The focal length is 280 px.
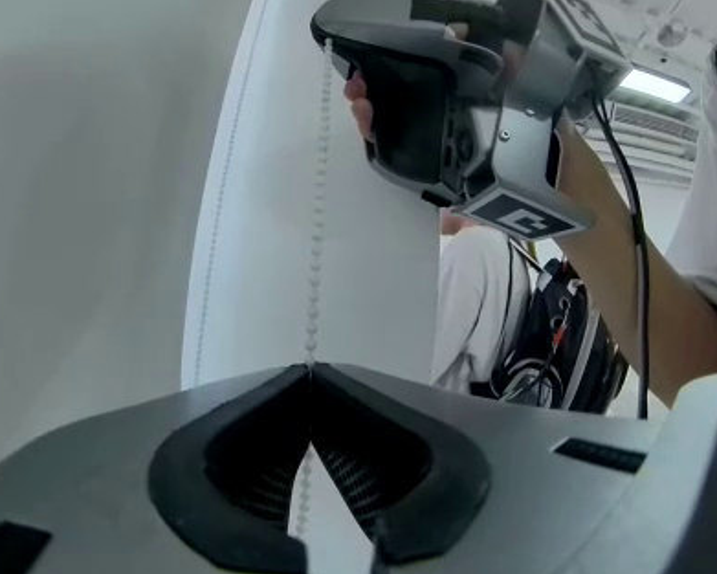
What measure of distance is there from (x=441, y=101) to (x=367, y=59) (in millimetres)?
50

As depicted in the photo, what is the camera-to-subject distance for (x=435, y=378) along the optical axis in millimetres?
562

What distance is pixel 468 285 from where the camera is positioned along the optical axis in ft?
1.72

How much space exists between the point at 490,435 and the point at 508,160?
4.26 inches

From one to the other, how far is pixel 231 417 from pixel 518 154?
0.15m

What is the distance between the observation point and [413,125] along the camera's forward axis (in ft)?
0.48

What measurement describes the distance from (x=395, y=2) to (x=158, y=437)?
205mm

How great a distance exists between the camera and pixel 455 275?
0.53 m

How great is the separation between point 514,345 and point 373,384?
53.9 cm

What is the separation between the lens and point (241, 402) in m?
0.08

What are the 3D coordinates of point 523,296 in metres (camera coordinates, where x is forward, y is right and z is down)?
(0.542, 0.331, 0.027)

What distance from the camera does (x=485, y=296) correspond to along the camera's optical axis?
523mm

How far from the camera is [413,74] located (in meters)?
0.13

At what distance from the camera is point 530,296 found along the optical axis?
21.54 inches

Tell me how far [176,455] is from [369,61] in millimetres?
195

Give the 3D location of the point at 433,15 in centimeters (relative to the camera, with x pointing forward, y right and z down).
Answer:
(10.1, 4.6, -13.3)

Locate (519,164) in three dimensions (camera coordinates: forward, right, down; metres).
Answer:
(0.113, 0.075, -0.052)

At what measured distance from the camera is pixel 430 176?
0.15m
